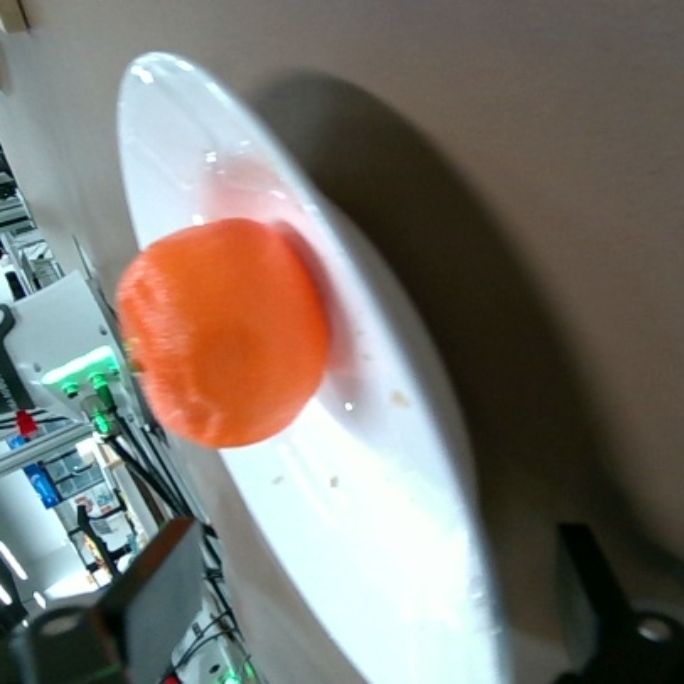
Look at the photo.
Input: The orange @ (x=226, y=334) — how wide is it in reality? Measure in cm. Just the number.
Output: 6.4
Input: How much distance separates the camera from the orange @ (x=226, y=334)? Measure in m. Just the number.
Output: 0.184
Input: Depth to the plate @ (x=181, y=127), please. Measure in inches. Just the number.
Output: 7.6
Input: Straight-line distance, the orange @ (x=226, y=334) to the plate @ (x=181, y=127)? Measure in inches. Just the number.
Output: 2.5
